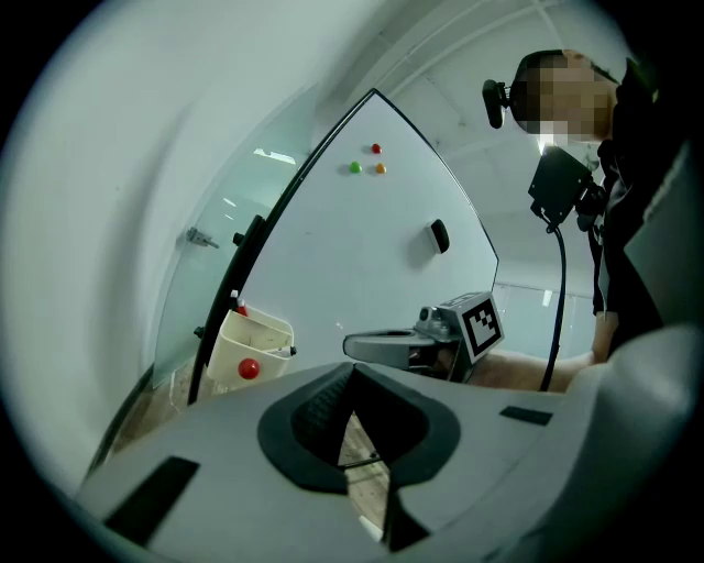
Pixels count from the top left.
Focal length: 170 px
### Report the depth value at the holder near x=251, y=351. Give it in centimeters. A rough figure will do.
~21 centimeters.

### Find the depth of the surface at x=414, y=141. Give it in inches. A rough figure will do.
~18 inches.

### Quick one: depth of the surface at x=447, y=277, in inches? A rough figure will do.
~23 inches.

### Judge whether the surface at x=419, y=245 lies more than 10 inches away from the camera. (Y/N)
Y.

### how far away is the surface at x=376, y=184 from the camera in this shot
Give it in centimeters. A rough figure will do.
~40 centimeters.

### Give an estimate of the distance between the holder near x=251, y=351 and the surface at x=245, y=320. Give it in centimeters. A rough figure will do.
~6 centimeters.

